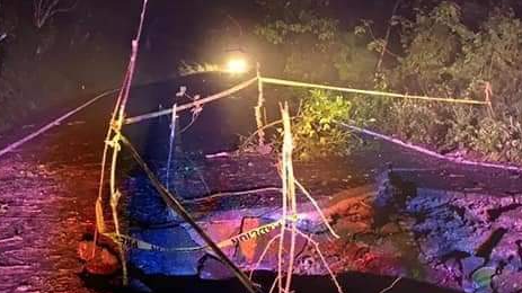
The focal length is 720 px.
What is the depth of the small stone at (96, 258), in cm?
547.3
